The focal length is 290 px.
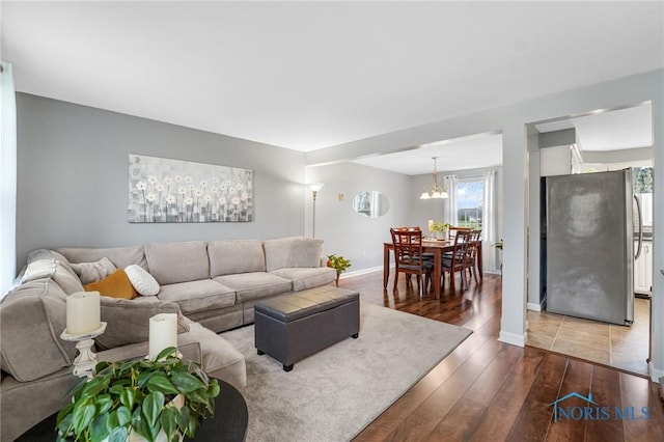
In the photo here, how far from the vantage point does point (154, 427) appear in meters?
0.72

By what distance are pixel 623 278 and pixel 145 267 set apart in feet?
17.2

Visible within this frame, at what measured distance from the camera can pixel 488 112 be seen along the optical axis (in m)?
3.03

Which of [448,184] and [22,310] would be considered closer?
[22,310]

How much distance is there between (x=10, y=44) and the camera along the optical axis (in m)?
1.90

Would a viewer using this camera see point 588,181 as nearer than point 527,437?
No

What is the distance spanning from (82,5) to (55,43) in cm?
56

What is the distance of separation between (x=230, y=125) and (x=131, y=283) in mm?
2079

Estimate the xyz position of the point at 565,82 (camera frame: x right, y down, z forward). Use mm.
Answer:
(1931, -1143, 2420)

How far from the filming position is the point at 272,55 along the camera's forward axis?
6.74ft

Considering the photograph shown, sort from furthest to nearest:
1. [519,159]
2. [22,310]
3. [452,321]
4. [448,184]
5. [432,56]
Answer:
[448,184]
[452,321]
[519,159]
[432,56]
[22,310]

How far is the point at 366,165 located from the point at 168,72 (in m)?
4.57

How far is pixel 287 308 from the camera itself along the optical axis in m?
2.46

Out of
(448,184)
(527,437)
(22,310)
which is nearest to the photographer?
(22,310)

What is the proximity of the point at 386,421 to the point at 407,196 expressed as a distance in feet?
21.0

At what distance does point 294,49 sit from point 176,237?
2.74 meters

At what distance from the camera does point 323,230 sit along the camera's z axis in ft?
18.1

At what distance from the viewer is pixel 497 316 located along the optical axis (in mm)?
3549

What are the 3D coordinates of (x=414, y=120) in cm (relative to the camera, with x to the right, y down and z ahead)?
(96, -117, 342)

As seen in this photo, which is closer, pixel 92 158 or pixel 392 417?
pixel 392 417

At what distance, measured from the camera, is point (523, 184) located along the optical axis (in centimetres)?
278

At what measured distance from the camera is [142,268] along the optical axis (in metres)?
3.12

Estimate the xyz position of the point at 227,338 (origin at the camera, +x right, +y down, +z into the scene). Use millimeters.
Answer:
(-1036, 1170, 2914)
